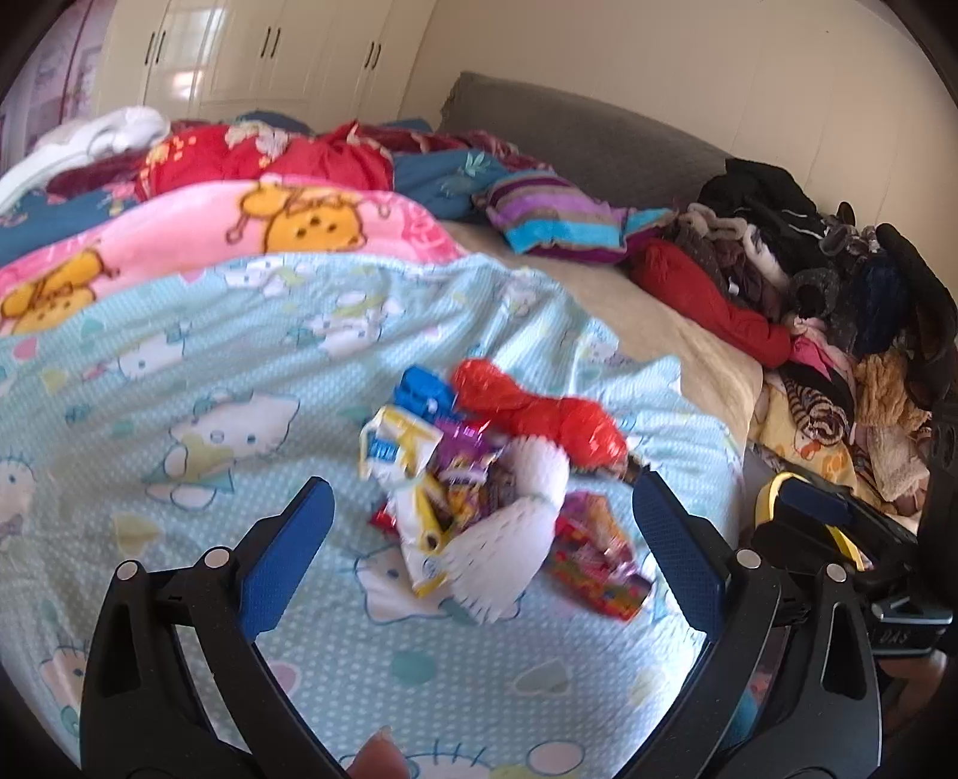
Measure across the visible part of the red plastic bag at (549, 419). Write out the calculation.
Actual size ≈ 15.9 cm
Opposite edges: (450, 378), (629, 452)
Size in pixels = √((629 − 450)² + (452 − 378)²) = 194 px
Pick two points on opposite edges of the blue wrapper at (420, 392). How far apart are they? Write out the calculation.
Actual size ≈ 4.8 cm
Opposite edges: (400, 381), (453, 410)
Size in pixels = √((453 − 400)² + (410 − 381)²) = 60 px
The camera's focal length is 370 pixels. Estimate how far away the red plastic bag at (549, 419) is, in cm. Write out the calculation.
Depth = focal length × actual size ÷ size in pixels = 370 × 15.9 ÷ 194 = 30.3 cm
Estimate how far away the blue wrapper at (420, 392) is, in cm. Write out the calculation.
Depth = focal length × actual size ÷ size in pixels = 370 × 4.8 ÷ 60 = 29.6 cm
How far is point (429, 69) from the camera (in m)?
2.039
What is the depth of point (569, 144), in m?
1.457
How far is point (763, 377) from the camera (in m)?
0.828
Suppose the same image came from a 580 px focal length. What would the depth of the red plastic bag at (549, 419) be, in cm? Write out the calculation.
Depth = focal length × actual size ÷ size in pixels = 580 × 15.9 ÷ 194 = 47.5 cm
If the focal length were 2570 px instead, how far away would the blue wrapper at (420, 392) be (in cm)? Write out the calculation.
Depth = focal length × actual size ÷ size in pixels = 2570 × 4.8 ÷ 60 = 205.6 cm
